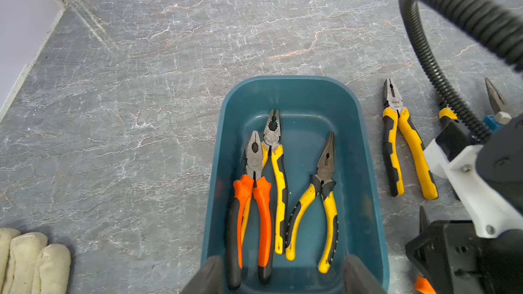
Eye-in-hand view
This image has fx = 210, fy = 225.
how far sideways is the teal storage box at (370,223) from the tool tip
(A) left by 92mm (B) right by 92mm
B
Would the hand remain short of the teal storage box at (370,223) following a 200mm forward move along its axis?
(A) No (B) Yes
A
